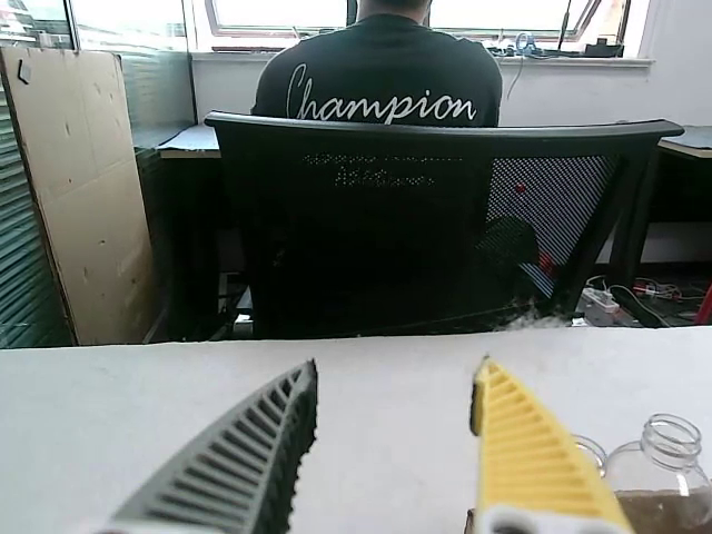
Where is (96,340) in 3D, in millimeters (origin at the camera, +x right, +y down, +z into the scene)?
(-525, 147, 1013)

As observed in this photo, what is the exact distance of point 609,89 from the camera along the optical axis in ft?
6.500

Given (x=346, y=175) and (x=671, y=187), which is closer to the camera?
(x=346, y=175)

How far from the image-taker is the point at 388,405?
0.375 m

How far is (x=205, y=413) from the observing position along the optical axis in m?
0.366

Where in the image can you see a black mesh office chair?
(422, 221)

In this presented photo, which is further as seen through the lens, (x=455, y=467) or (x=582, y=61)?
(x=582, y=61)

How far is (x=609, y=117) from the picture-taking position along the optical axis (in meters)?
2.022

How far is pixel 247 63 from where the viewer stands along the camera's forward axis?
1811mm

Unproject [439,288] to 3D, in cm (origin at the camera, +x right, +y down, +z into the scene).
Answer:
(10.4, 2.6, 63.1)

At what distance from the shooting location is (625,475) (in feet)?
0.667

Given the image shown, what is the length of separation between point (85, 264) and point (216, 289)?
943mm

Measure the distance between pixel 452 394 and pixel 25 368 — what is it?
34.9 cm

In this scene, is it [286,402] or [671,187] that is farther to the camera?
[671,187]

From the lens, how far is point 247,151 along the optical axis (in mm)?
502

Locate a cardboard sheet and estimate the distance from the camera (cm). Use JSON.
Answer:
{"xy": [77, 190], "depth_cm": 97.6}

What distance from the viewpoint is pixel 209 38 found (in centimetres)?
201.2

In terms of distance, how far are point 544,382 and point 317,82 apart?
560 mm

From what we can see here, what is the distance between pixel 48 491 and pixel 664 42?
7.747 feet
